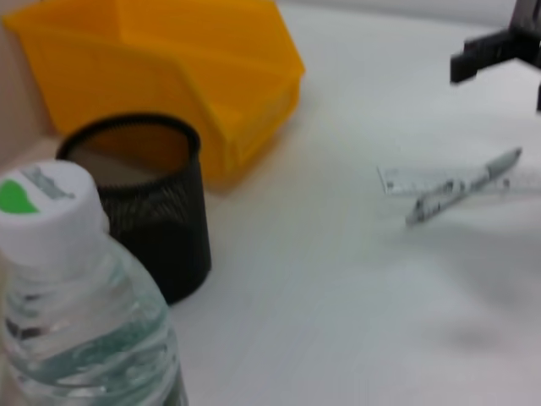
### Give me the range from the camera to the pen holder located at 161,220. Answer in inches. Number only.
11.6

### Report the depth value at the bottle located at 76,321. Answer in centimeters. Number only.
17.6

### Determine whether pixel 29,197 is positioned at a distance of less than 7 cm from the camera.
no

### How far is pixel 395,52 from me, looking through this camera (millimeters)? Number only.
638

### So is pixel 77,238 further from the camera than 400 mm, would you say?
no

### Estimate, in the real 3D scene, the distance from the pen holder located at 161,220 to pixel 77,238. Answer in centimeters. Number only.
12.5

